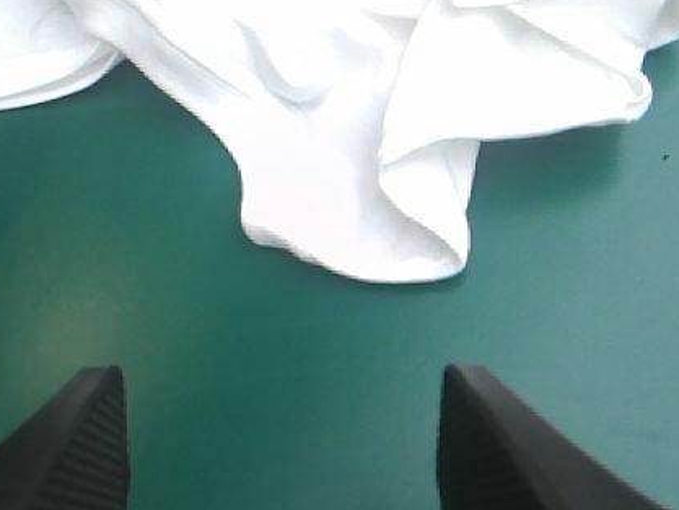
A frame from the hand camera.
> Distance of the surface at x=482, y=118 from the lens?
Depth: 10.6 in.
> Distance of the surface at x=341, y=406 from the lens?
Depth: 10.5 in.
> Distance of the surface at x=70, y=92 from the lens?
Depth: 12.9 in.
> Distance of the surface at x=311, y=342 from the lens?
Depth: 10.8 in.
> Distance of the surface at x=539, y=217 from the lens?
Depth: 11.0 in.
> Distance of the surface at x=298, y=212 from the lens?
Depth: 11.4 in.
